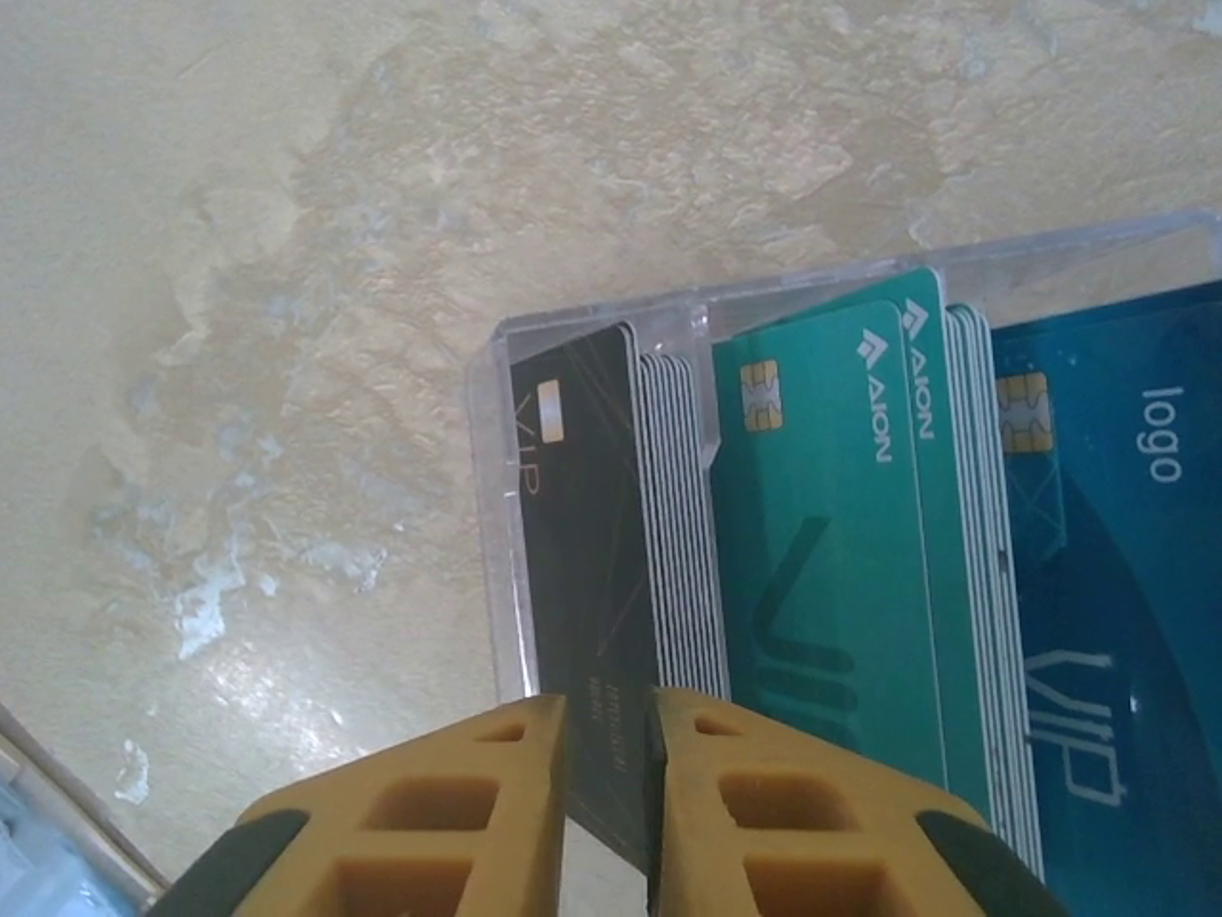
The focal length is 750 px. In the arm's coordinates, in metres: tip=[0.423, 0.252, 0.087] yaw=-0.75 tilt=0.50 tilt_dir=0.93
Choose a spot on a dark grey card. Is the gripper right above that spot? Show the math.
Dark grey card: at (583, 537)
Where the gripper would land: (619, 685)
Offset right in the image ≈ -0.006 m
Offset up in the image ≈ 0.021 m
Image right, in the arm's axes = (cos(yaw), sin(yaw)) = (cos(-0.75), sin(-0.75)) = (0.732, -0.682)
Image up, in the arm's axes = (-sin(yaw), cos(yaw)) = (0.682, 0.732)
Move = offset right × image right + offset up × image up = -0.006 × (0.732, -0.682) + 0.021 × (0.682, 0.732) = (0.010, 0.019) m
New position = tip + move = (0.423, 0.252) + (0.010, 0.019) = (0.433, 0.271) m
Distance to move = √(0.010² + 0.019²) = 0.021 m
Lined up (within 0.02 m)? 0.021 ≥ 0.02, so no
